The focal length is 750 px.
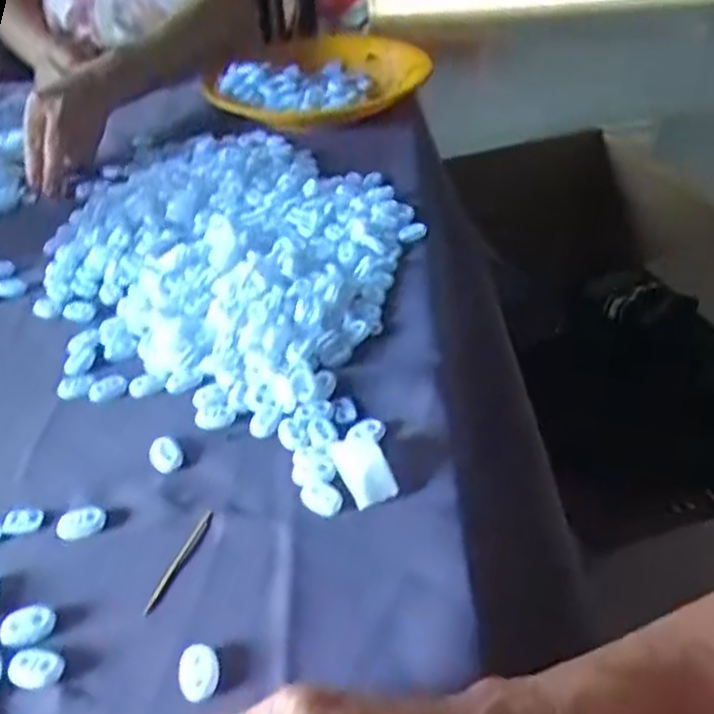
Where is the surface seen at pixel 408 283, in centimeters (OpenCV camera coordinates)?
(3.6, -5.1, 52.3)

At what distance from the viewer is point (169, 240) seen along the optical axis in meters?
0.58

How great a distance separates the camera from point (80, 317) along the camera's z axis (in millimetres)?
520

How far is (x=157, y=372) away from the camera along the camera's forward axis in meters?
0.47

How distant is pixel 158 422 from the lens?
436mm

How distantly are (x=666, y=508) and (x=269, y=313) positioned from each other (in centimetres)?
33.8

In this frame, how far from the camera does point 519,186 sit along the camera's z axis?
1.24m

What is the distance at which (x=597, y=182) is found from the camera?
3.976ft

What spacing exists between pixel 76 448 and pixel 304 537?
0.15 m

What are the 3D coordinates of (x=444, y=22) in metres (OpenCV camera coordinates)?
(0.256, -0.979, 2.207)

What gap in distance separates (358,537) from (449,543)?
1.73 inches

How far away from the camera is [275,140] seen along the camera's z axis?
28.54 inches

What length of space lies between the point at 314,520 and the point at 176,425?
0.11 m

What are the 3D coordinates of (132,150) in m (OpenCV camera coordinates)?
(-0.219, -0.202, 0.737)

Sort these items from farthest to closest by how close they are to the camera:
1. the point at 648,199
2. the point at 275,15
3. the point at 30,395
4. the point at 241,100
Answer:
the point at 648,199, the point at 275,15, the point at 241,100, the point at 30,395

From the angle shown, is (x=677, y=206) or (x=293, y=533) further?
(x=677, y=206)

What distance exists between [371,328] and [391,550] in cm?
17.3

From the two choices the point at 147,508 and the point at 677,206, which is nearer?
the point at 147,508

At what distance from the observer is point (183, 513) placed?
384mm

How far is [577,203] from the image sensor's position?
1251mm

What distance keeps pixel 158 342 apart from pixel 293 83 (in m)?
0.41

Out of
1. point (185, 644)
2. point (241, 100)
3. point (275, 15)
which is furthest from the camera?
point (275, 15)

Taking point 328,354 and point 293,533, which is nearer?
point 293,533
